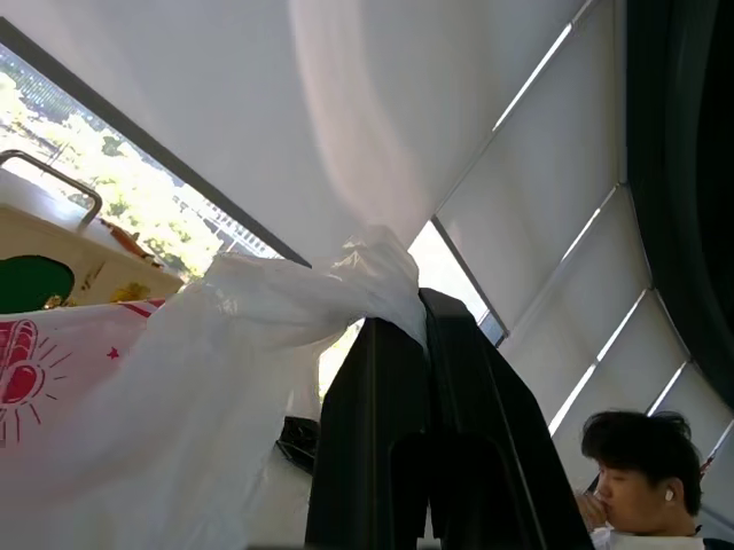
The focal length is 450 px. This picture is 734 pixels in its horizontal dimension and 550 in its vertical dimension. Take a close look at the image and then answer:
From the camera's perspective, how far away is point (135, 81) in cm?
85.4

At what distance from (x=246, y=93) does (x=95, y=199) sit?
24.50 inches

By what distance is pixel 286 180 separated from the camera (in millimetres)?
1171

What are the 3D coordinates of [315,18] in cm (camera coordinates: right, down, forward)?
(-12.3, -59.0, 102.4)

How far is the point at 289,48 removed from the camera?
101.6 centimetres

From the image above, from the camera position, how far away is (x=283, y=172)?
115.6 cm

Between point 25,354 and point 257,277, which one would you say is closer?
point 257,277

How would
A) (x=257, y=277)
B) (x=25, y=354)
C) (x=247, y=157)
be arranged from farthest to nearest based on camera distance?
(x=247, y=157) → (x=25, y=354) → (x=257, y=277)

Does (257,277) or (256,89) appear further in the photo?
(256,89)

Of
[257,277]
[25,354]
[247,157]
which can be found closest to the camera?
[257,277]

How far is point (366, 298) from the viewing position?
0.082 metres

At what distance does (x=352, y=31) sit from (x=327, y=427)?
47.52 inches

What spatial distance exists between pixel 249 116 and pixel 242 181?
15.5 centimetres

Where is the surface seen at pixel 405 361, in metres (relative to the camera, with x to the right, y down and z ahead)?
(0.006, 0.014, 0.072)

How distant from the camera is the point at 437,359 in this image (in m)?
0.071

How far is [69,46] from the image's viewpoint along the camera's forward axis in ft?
2.526

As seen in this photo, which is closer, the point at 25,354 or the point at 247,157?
the point at 25,354

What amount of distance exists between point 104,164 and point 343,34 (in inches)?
25.27

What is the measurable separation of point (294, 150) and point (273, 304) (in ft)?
3.636

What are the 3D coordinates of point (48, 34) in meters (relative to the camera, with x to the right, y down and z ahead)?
(-0.542, -0.406, 0.747)

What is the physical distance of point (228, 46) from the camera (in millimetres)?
929

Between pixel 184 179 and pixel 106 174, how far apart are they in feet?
0.673

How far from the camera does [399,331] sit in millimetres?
79
